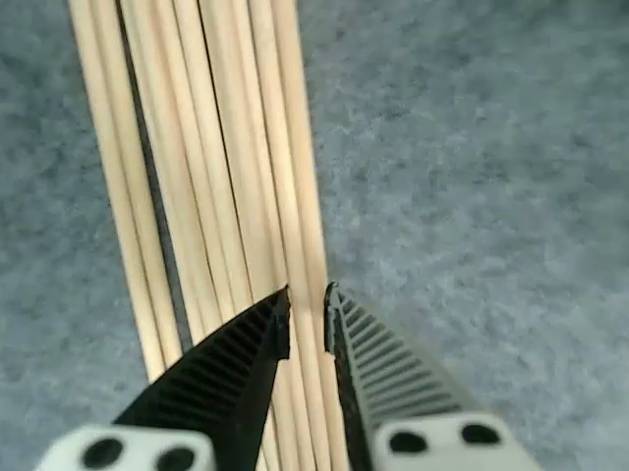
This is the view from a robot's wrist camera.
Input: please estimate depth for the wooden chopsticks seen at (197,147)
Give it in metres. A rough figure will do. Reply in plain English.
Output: In camera coordinates, the wooden chopsticks seen at (197,147) has a depth of 0.12 metres.
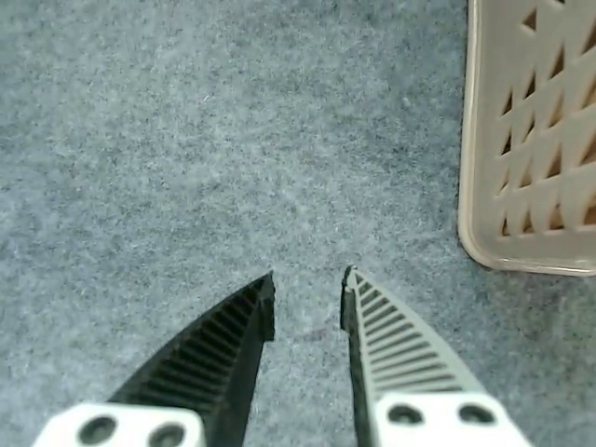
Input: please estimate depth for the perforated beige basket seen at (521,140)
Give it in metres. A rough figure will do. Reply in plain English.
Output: In camera coordinates, the perforated beige basket seen at (521,140) has a depth of 0.15 metres.
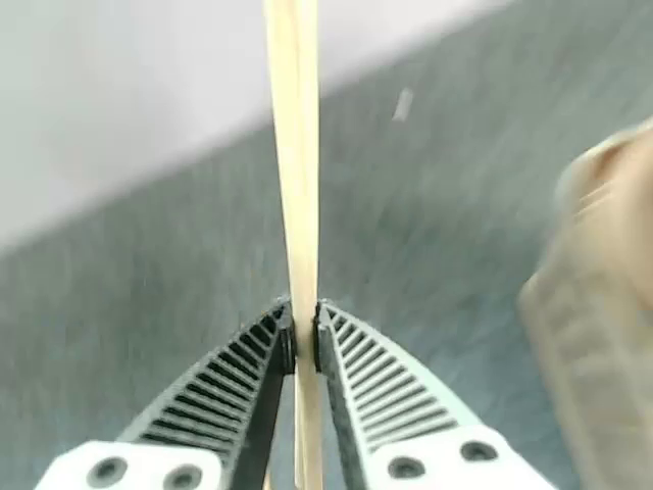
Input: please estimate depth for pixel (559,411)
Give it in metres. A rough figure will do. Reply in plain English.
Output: In camera coordinates, pixel (559,411) has a depth of 0.27 metres.
